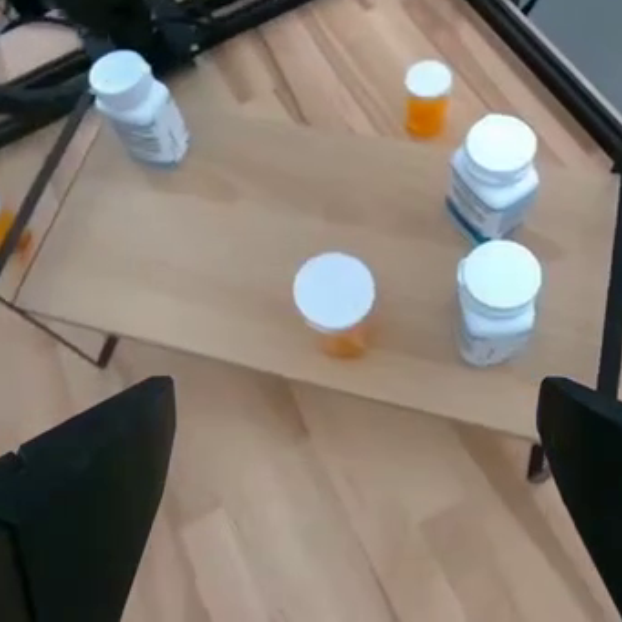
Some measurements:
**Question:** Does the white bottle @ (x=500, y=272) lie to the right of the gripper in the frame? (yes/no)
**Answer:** yes

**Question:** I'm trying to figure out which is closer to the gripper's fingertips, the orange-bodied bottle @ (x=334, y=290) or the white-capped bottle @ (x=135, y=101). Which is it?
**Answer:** the orange-bodied bottle

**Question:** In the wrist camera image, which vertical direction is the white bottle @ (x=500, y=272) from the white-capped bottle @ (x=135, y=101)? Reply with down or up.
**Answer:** down

